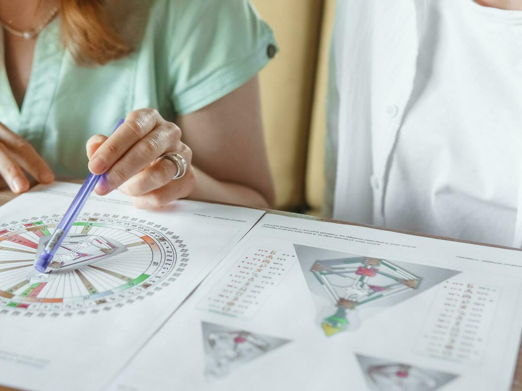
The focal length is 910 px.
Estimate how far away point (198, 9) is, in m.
0.84
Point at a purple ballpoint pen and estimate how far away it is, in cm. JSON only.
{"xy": [68, 218], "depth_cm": 60.6}
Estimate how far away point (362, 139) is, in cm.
86.6
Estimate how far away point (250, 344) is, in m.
0.49
